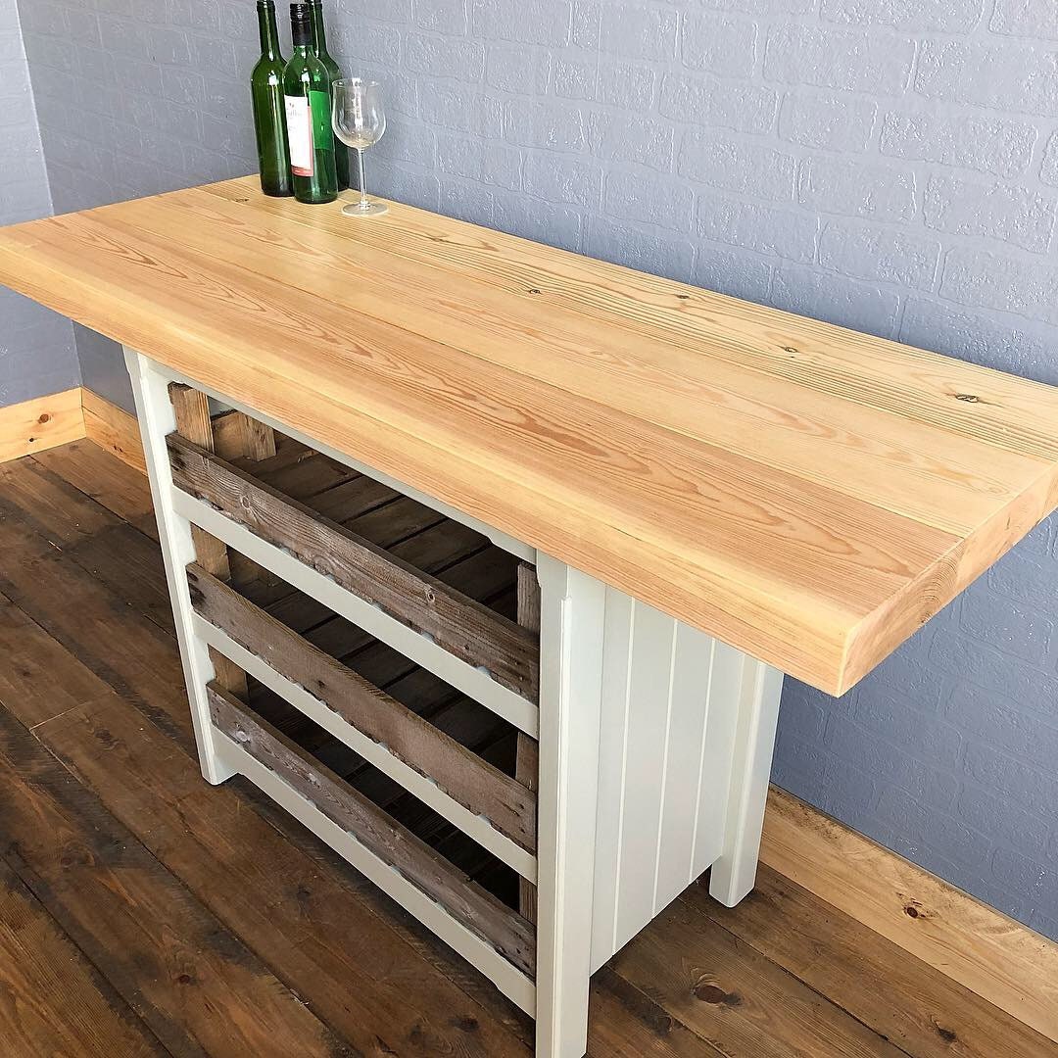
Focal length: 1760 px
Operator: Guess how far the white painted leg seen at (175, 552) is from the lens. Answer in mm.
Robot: 2785
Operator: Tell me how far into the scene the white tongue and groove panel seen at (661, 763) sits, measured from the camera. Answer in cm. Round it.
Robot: 247
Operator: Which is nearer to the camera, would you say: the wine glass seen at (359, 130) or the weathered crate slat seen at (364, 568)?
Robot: weathered crate slat
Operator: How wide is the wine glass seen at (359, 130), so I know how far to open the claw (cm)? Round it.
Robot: 8
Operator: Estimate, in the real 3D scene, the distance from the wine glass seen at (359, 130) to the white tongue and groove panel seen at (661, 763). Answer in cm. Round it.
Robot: 112
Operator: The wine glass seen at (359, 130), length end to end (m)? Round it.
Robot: 0.22
